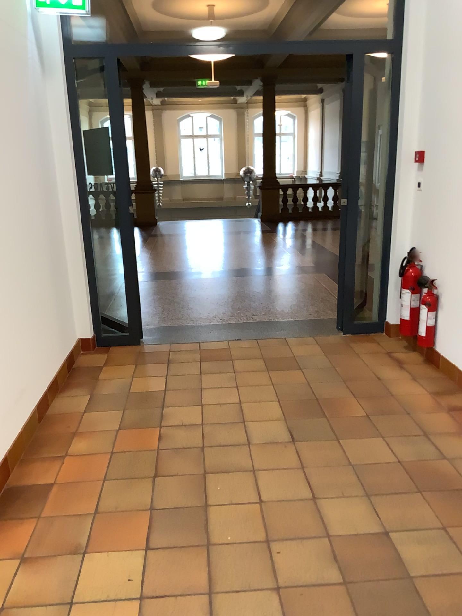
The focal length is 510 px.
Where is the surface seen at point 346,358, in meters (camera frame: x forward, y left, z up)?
(4.03, -0.92, -0.45)

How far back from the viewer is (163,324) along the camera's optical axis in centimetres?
485

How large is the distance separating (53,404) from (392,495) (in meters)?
2.14

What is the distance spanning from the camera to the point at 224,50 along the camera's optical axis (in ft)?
12.9

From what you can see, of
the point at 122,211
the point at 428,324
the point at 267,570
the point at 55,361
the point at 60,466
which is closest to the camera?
the point at 267,570

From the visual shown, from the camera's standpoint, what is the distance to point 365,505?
7.62 ft

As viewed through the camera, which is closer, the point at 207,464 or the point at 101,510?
the point at 101,510

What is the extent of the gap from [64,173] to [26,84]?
753 millimetres

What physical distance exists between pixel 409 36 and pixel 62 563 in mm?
4070

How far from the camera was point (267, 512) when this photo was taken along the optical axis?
2291mm

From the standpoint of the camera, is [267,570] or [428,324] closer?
[267,570]

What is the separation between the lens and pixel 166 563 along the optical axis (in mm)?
2016

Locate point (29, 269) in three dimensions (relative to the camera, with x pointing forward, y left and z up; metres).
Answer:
(3.06, 1.21, 0.19)

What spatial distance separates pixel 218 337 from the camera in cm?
457

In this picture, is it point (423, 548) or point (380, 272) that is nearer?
point (423, 548)

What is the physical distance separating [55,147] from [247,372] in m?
2.22

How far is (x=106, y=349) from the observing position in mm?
4270

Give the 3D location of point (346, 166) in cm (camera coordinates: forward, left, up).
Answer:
(414, -94, 109)

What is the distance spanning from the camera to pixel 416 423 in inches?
119

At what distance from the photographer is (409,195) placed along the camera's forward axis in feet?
13.5

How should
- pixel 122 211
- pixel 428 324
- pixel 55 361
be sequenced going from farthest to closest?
pixel 122 211, pixel 428 324, pixel 55 361

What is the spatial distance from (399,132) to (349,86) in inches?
21.3

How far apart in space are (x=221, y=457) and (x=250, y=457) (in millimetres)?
154
